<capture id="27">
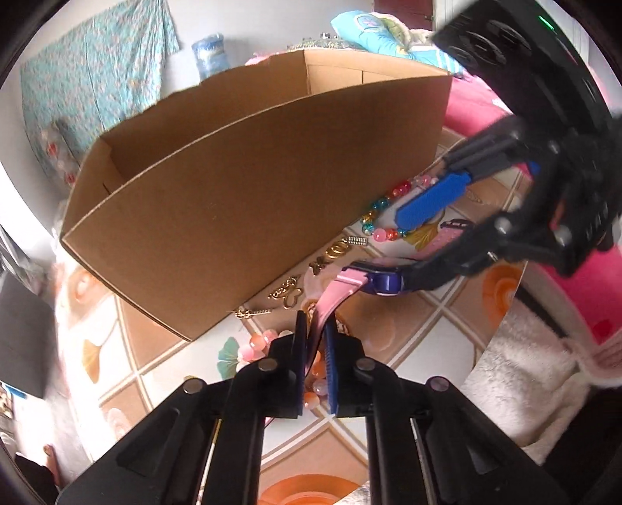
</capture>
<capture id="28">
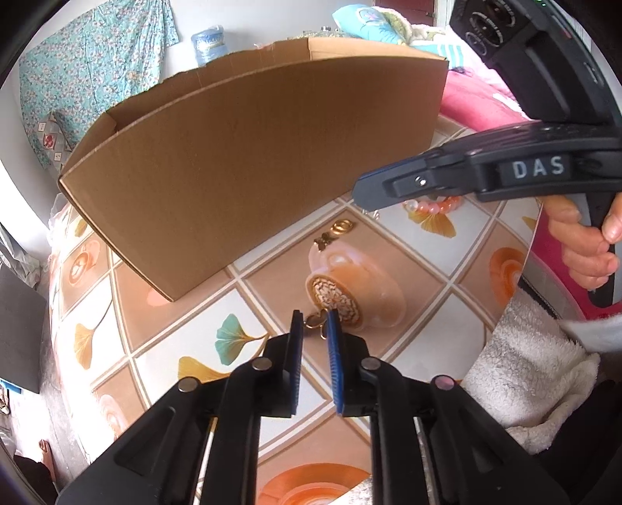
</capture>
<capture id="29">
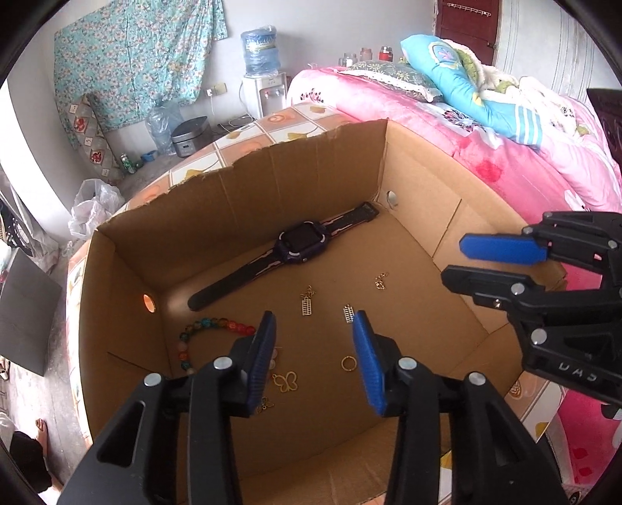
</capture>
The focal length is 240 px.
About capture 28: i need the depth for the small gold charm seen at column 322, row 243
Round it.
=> around 6in
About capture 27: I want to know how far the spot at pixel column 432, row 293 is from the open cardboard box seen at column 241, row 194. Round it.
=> around 5in
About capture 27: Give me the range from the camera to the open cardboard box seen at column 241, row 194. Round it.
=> around 4in
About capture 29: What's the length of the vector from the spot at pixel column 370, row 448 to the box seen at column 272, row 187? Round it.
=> around 9in
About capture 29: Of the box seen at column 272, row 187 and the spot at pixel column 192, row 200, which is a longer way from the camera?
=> the box seen at column 272, row 187
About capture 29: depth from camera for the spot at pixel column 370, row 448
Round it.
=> around 4in
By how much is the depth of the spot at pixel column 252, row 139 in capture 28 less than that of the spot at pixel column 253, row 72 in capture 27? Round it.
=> 5in
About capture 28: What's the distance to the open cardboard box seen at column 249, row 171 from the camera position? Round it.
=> around 5in
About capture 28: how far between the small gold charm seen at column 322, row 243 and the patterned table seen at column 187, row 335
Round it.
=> around 4in
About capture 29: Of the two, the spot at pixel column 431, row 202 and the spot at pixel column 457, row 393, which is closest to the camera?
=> the spot at pixel column 457, row 393
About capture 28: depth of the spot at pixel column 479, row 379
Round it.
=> around 4in
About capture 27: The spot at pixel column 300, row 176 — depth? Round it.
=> around 5in
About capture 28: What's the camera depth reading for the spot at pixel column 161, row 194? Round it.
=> around 4in
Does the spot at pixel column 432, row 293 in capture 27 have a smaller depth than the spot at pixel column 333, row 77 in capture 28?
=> no
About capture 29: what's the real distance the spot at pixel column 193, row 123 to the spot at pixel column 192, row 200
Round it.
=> around 60in
